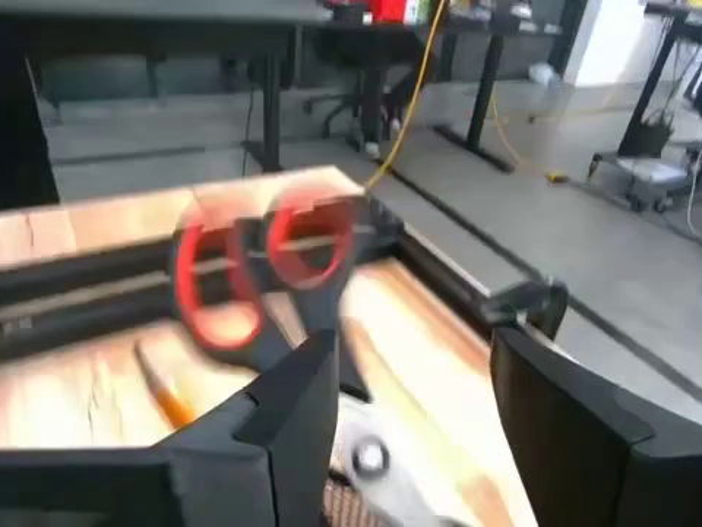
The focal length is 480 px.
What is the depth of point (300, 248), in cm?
38.9
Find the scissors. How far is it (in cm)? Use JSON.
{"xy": [312, 211], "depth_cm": 41.9}
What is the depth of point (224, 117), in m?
2.93
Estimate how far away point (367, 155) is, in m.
2.71
